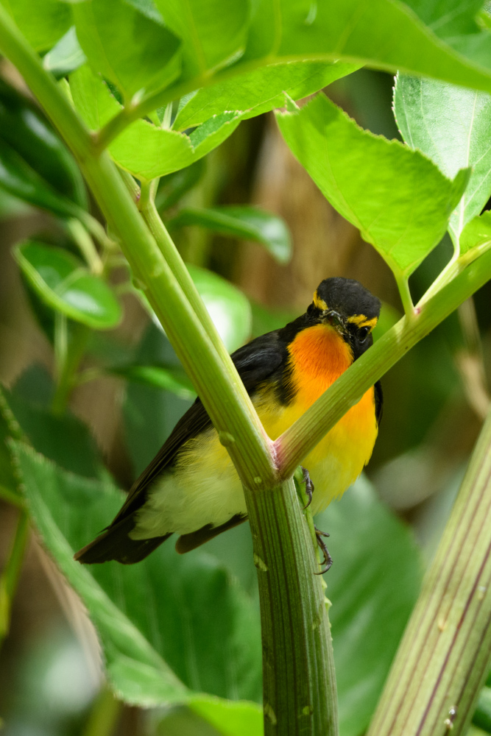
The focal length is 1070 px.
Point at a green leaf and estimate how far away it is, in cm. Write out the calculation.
Pixel: (147, 600)
Edge pixels: (15, 447), (246, 697)
Span in the image = sqrt((246 - 15)^2 + (697 - 447)^2) = 340 px
Physical span ≈ 9.4 cm
Distance from the camera = focal length * physical span / span in the image = 1070 * 9.4 / 340 = 29.6 cm
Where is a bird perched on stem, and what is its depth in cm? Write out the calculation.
Pixel: (278, 401)
Edge pixels: (86, 562), (380, 306)
Span in the image = sqrt((380 - 86)^2 + (562 - 306)^2) = 390 px
Physical span ≈ 11.6 cm
Distance from the camera = focal length * physical span / span in the image = 1070 * 11.6 / 390 = 31.8 cm
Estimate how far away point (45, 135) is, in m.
0.344
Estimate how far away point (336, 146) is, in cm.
18.1
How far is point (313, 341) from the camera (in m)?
0.321
